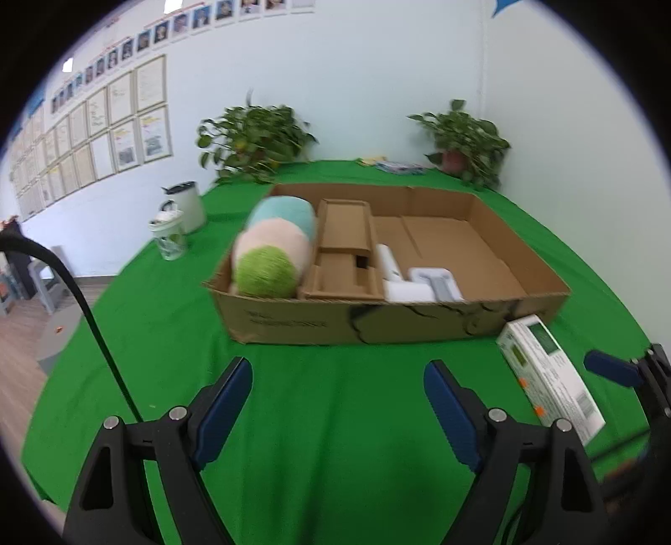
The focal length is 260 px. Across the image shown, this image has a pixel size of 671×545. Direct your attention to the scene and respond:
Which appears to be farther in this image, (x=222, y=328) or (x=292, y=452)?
(x=222, y=328)

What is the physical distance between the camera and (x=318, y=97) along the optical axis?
95.0 cm

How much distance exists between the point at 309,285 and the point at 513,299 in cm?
22.6

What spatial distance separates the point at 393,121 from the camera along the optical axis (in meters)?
1.02

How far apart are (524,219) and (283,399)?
87.3cm

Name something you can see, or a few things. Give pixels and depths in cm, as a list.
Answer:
- cardboard box [378,327]: 25.8 cm
- green tabletop [336,419]: 21.9 cm

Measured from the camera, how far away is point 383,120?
101.9cm

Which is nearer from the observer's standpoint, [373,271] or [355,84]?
[373,271]

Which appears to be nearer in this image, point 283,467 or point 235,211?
point 283,467

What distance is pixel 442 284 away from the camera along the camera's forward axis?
12.76 inches

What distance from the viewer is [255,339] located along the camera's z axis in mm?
270

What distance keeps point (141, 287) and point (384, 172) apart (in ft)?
3.10

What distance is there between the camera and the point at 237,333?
0.27 meters

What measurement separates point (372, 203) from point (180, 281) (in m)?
0.40

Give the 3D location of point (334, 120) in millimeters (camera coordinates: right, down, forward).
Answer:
(-15, -791, 1026)

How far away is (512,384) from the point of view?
237 mm

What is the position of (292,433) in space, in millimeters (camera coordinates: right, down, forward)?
(-40, 131, 205)

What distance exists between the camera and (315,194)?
50.3cm
